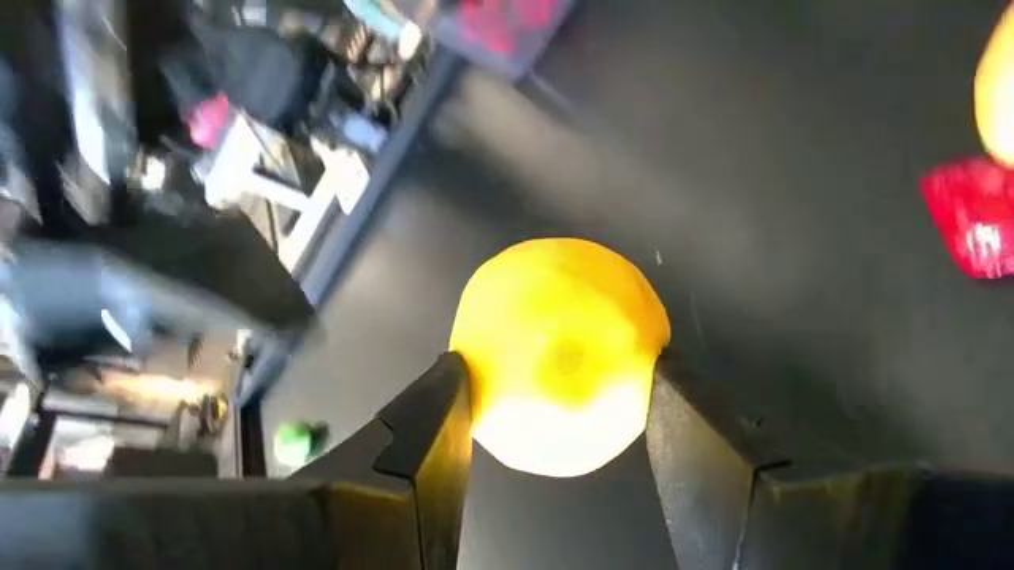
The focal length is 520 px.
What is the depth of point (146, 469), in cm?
289.8
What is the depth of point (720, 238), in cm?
23.0
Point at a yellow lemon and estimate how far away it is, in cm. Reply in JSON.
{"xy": [561, 322], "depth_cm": 9.6}
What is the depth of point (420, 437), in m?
0.069
